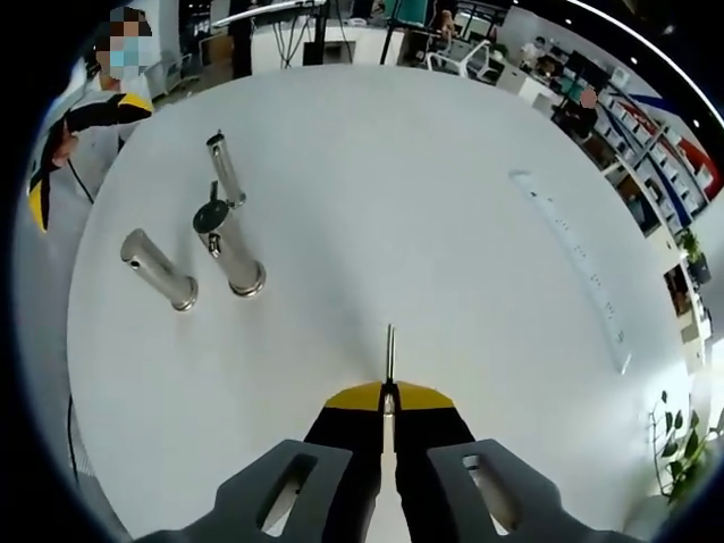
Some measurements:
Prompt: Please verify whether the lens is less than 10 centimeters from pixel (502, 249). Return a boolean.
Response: False

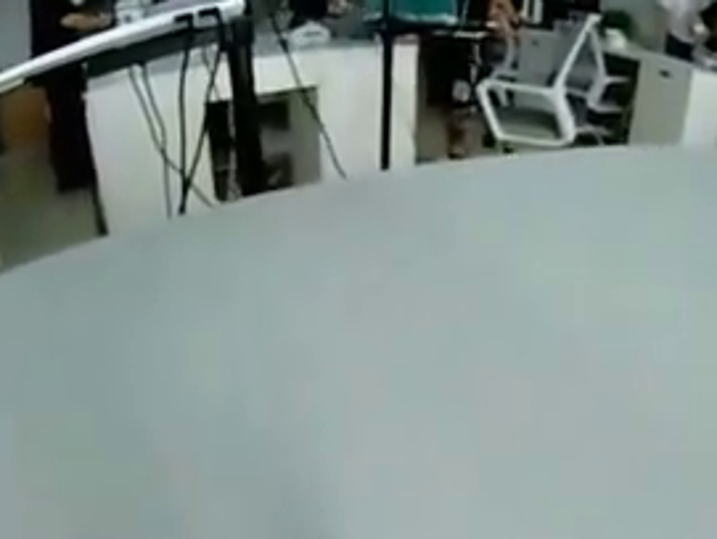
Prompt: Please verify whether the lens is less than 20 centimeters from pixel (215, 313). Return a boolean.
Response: False

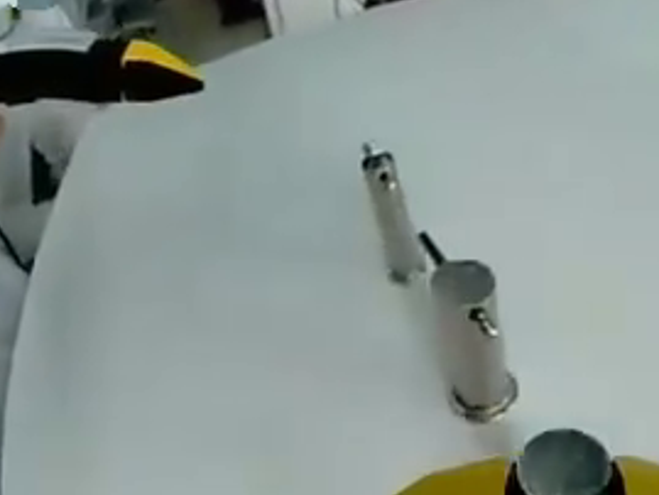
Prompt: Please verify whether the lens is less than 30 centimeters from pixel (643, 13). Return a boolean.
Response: False

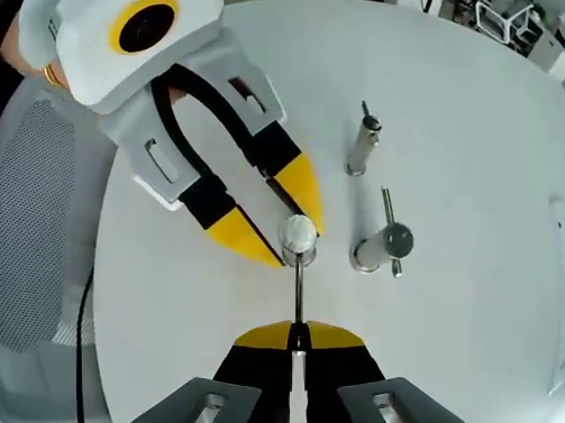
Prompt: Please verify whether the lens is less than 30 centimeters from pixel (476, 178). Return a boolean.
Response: True

